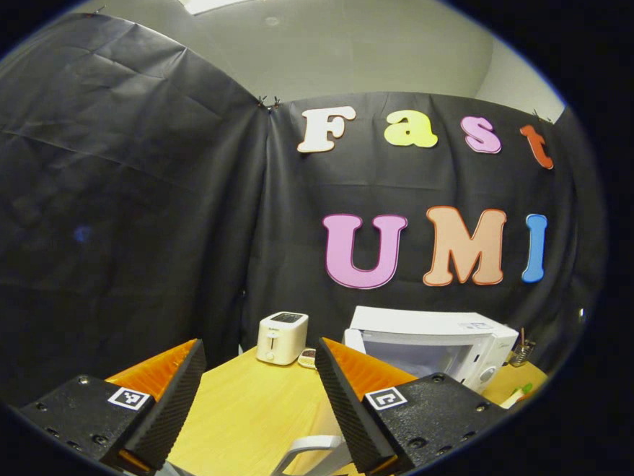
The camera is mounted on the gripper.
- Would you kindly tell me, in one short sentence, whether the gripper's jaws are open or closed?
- The gripper's jaws are open.
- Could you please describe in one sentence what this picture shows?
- A two-fingered gripper reaches toward a light wooden table holding a white toaster and a white microwave, with colourful letters spelling "Fast UMI" on a black curtain behind.
- is the white toaster at 283,337 further away than 48 inches from cam
(yes/no)
- No.
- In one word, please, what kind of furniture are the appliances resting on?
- Table
- Can you tell how far the table at 247,407 is from the camera?
- 13.7 inches.
